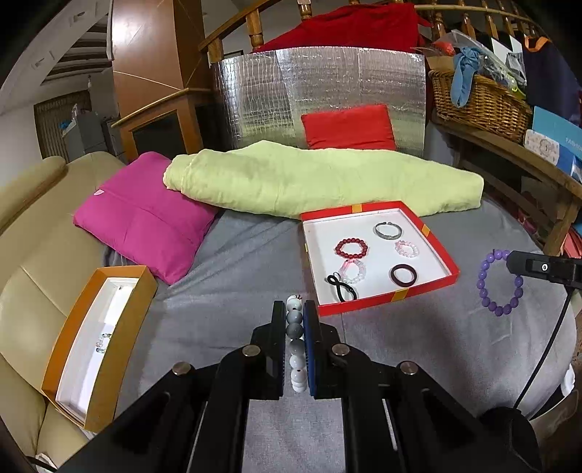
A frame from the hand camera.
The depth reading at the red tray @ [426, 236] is 415 millimetres.
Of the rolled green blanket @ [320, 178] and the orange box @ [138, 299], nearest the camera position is the orange box.
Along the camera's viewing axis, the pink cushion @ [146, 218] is 440 millimetres out.
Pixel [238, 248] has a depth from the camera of 484 millimetres.
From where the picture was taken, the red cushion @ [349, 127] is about 859 millimetres away.
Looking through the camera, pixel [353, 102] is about 849 millimetres away.
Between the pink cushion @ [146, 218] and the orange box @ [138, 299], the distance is 191 millimetres.
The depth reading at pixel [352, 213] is 525 millimetres.
